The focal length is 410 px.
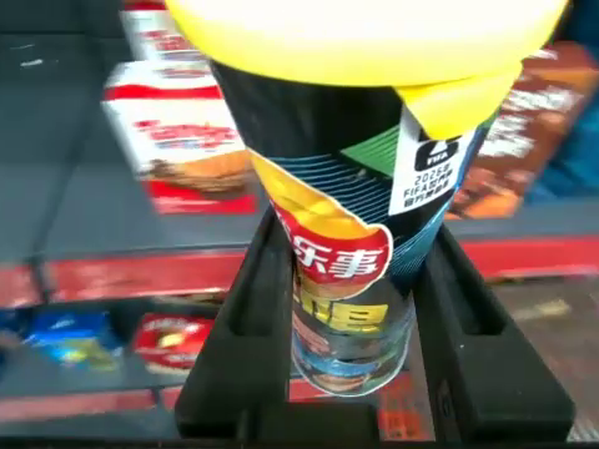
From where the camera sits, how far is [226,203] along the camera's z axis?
385mm

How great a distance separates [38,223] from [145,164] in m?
0.15

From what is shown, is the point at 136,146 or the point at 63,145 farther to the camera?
the point at 63,145

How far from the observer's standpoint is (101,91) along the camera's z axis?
0.52m

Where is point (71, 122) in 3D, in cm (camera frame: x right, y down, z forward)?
(-26.8, -12.0, 49.3)

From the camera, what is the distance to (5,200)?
1.421ft

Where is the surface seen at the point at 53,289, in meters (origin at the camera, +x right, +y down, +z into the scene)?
(-0.233, 0.062, 0.398)

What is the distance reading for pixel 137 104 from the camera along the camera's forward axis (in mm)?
297

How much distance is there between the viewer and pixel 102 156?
45.9cm

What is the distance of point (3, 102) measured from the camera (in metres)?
0.52

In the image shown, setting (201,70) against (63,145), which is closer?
(201,70)

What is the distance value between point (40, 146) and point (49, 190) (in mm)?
74

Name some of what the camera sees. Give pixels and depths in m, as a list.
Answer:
- grey shelf [0, 162]: 0.466 m

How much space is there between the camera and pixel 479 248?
40.3cm

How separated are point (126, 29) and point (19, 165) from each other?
19.6cm

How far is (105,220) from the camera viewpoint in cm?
40.8

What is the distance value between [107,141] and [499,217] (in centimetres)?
43.8
